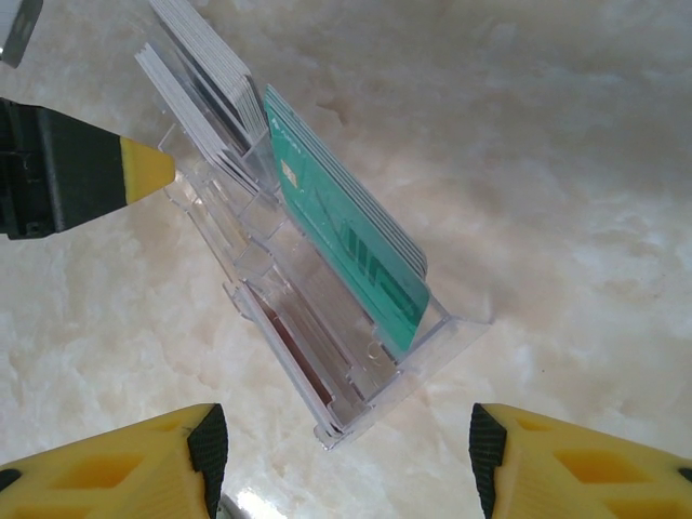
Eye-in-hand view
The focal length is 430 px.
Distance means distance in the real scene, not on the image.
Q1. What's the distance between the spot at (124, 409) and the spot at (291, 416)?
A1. 143 mm

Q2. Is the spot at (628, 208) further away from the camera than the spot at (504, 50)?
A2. Nope

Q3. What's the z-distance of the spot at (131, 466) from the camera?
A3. 69 mm

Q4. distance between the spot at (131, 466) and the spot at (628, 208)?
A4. 213 mm

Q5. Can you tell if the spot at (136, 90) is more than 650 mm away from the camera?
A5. Nope

